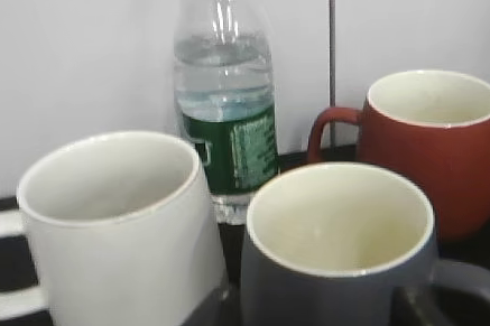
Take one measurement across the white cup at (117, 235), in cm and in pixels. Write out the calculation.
Physical size ≈ 11.0 cm
Endpoints: (28, 314), (200, 164)
Apparent size = √((200 - 28)² + (314 - 164)²) = 228 px
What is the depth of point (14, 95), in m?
0.350
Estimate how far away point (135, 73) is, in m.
0.360
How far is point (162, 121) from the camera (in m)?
0.382
